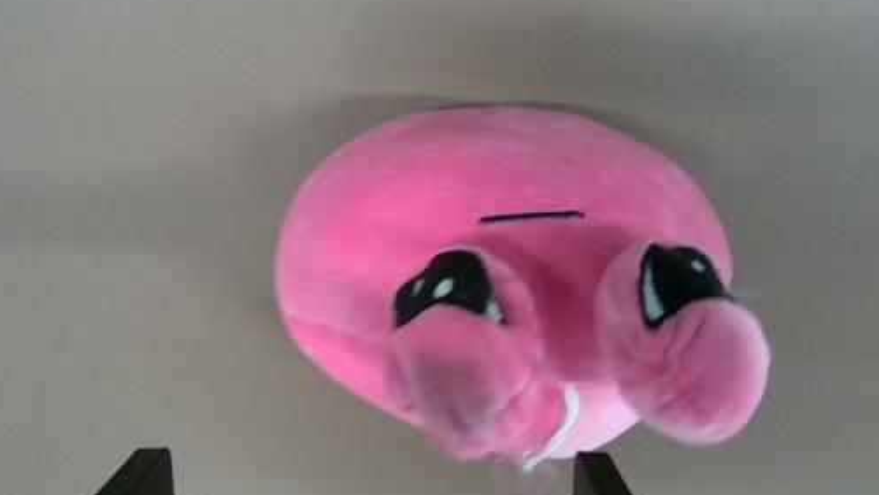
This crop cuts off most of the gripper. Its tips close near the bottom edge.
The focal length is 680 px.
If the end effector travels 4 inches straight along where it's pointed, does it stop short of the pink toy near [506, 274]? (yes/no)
No.

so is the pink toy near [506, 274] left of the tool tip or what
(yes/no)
No.

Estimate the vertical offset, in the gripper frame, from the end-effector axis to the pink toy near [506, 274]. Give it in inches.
Up by 2 inches.

